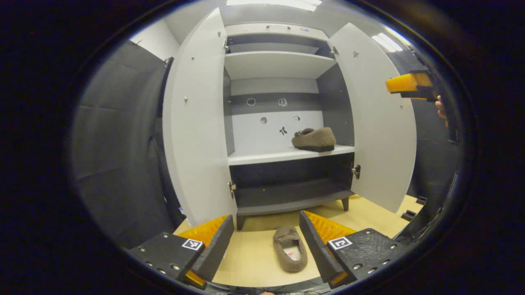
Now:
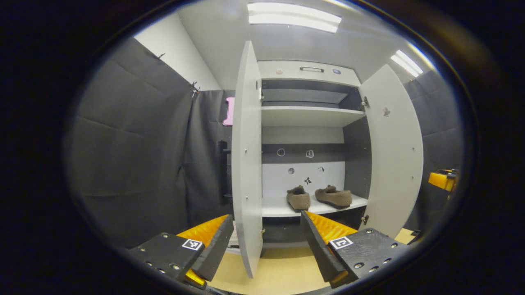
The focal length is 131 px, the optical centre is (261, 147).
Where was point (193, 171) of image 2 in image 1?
hidden
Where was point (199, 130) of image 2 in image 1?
hidden
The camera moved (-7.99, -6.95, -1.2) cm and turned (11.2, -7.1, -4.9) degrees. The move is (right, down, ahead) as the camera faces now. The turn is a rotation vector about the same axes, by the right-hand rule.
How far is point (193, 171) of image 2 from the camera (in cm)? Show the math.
Match in image 1: hidden, so can't triangulate
Estimated depth ≈ 99.1 cm
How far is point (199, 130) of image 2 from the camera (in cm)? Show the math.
Match in image 1: hidden, so can't triangulate
Estimated depth ≈ 106.6 cm
